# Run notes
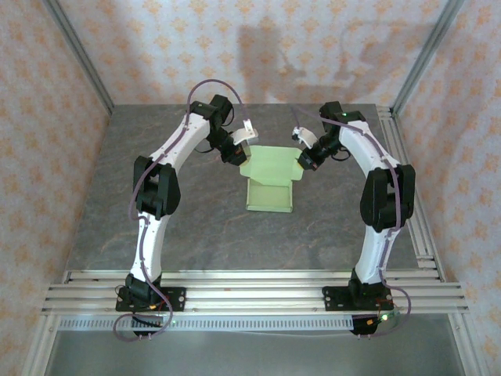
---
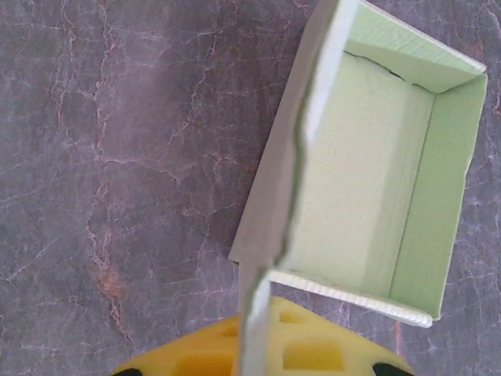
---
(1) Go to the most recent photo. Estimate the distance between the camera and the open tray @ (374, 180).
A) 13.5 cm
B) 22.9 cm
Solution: B
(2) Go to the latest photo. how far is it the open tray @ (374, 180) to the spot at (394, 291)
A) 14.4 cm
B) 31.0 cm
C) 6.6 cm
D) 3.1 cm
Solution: C
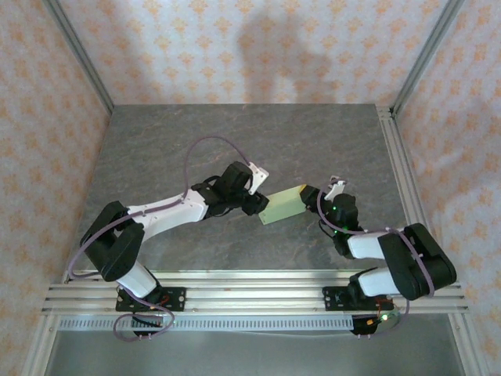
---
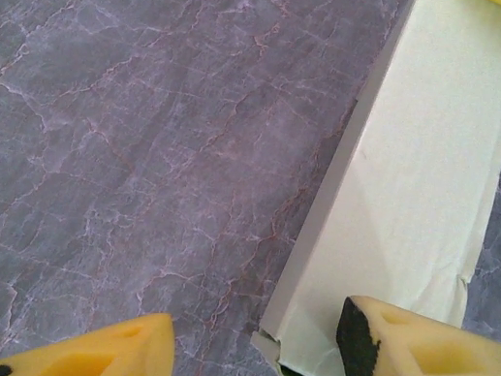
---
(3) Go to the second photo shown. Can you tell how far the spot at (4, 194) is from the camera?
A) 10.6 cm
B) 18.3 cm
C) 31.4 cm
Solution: B
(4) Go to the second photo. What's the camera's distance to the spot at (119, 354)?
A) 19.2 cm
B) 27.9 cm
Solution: A
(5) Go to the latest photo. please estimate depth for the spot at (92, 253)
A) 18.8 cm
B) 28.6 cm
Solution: A
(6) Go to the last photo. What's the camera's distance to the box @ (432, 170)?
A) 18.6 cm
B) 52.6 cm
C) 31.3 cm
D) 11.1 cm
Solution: D
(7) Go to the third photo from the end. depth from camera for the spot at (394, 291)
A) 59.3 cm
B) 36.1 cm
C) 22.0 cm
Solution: C
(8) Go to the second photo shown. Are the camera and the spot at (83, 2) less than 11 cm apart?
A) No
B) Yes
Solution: A
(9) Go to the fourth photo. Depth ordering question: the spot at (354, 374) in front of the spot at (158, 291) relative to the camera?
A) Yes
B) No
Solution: A
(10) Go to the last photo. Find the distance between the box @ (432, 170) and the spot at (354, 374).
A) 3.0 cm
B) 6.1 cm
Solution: B
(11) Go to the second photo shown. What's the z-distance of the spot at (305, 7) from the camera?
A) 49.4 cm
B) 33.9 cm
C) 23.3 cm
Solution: C
